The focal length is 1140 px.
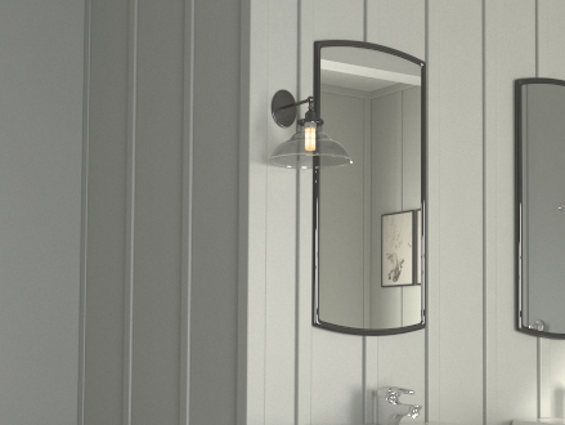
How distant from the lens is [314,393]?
3.26 meters

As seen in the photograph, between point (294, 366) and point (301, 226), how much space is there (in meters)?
0.40

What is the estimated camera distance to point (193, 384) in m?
3.40

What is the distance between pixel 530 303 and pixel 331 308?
81 cm

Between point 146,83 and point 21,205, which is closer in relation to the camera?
point 146,83

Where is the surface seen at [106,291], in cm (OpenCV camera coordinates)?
(-62, 28, 397)

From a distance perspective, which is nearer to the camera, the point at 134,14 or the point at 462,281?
the point at 462,281

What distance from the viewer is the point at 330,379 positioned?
330cm

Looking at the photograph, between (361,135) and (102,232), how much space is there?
1.11 m

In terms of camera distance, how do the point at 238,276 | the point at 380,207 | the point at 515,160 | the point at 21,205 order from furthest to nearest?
the point at 21,205 > the point at 515,160 > the point at 380,207 > the point at 238,276

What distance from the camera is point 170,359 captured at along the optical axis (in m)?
3.53

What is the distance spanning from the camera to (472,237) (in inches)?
144

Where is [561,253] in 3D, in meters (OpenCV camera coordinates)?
(0.94, 0.14, 3.85)

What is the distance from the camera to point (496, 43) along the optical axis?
379 cm

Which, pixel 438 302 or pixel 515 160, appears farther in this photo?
pixel 515 160

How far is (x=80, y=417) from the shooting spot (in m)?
4.07

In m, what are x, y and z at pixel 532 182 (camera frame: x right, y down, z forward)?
(0.83, -0.10, 3.80)

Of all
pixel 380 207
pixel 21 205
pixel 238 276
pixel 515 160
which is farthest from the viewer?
pixel 21 205

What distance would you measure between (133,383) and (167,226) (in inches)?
21.8

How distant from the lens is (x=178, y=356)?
3.49 metres

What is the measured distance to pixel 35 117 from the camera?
412 centimetres

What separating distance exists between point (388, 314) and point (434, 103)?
0.69m

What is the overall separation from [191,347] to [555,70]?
1.59m
